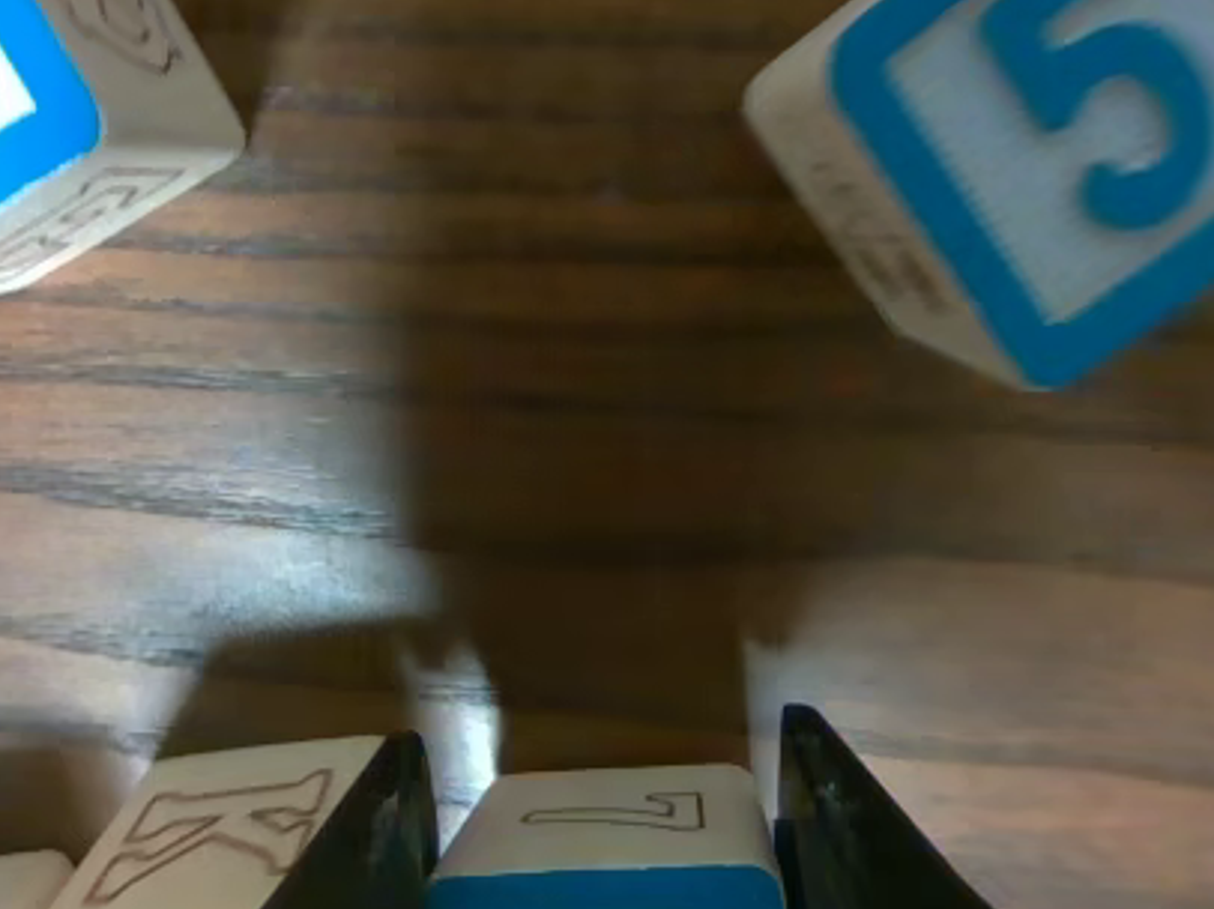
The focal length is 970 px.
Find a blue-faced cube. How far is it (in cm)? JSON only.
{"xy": [602, 895], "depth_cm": 7.7}
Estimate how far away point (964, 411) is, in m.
0.101
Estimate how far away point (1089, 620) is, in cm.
10.7
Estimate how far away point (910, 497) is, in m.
0.104
